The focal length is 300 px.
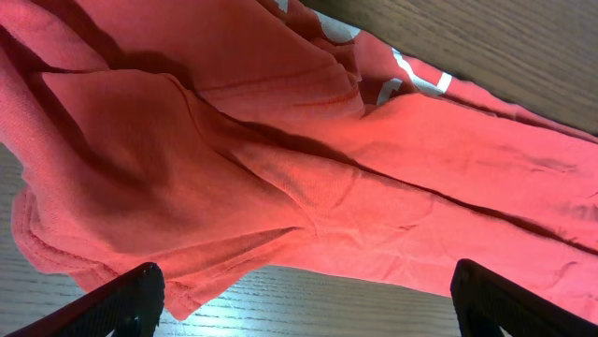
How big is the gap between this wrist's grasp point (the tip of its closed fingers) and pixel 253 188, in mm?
82

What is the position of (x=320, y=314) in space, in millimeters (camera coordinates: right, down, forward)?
(14, 107, 223)

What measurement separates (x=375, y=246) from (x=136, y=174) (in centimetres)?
15.5

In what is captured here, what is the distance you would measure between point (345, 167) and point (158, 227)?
0.362ft

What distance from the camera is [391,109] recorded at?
0.196 m

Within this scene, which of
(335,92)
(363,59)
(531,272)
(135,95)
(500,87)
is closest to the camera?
(135,95)

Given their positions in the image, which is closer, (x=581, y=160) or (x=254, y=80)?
(x=254, y=80)

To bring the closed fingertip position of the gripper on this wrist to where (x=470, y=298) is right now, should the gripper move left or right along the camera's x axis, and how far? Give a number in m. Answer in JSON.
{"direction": "right", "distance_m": 0.049}

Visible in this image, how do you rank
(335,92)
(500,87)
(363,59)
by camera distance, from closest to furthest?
(335,92)
(363,59)
(500,87)

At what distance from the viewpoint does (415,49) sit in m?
0.219

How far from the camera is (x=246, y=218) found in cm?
16.9

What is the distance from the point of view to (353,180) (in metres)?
0.192

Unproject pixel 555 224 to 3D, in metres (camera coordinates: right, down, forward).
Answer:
(0.232, 0.050, 0.275)

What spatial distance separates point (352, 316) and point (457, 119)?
6.57 inches

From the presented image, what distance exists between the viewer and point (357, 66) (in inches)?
7.71

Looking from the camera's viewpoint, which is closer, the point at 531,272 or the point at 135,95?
the point at 135,95

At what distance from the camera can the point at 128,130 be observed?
0.145 meters

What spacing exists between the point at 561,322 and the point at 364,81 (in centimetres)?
17.0

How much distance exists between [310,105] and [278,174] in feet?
0.143

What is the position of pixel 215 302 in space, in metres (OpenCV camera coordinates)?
(-0.057, 0.087, 0.197)

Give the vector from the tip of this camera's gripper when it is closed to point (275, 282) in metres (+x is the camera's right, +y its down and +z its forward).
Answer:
(-0.017, 0.044, 0.114)

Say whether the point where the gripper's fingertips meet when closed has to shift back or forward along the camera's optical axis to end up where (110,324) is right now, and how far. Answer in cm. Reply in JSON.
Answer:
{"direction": "back", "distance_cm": 2.4}

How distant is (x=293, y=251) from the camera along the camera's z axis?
0.634ft

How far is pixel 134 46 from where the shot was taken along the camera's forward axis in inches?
6.23

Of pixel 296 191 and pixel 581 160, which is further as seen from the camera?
pixel 581 160

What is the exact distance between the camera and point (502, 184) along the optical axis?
245 millimetres

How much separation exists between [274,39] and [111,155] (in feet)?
0.335
